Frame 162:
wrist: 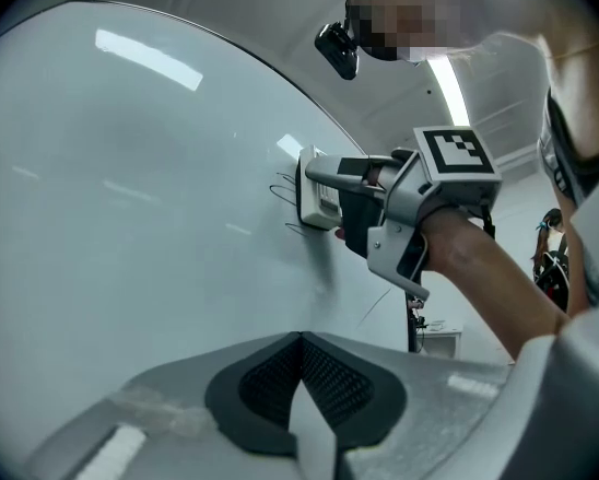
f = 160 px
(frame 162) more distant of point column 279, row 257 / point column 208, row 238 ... point column 279, row 257
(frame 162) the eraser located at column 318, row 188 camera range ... 0.191 meters
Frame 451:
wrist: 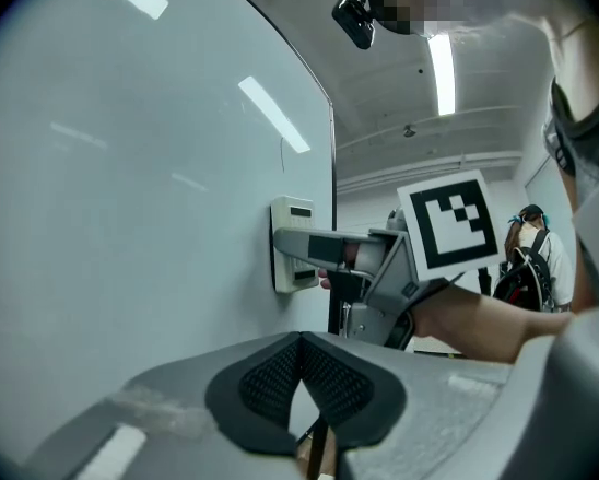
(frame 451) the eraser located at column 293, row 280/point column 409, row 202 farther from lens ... the eraser located at column 293, row 280
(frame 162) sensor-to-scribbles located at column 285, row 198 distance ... 0.200 meters
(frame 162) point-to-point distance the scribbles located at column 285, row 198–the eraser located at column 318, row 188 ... 0.042 meters
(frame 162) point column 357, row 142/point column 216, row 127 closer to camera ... point column 216, row 127
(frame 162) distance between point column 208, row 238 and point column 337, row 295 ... 0.174 meters
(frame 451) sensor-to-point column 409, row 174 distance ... 2.138 meters
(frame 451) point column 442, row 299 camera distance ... 0.096 meters
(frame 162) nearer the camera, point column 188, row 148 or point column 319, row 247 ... point column 188, row 148
